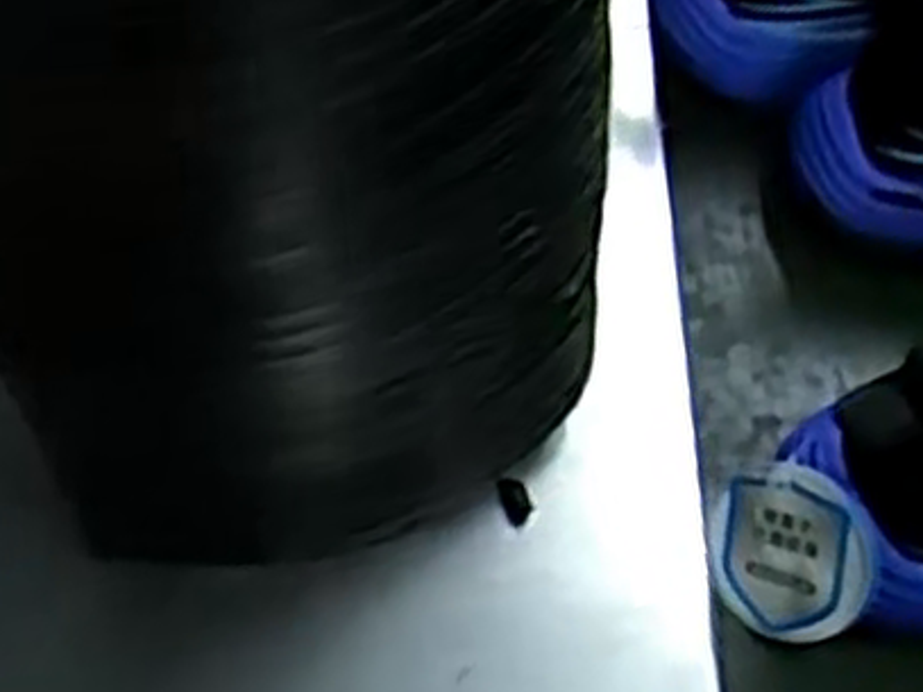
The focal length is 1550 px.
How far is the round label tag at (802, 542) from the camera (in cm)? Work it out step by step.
Edges: (791, 460), (791, 645)
True size: about 5.1 cm
Apparent size = 645 - 460 = 185 px
Distance = focal length * true size / apparent size = 1550 * 5.1 / 185 = 42.7 cm
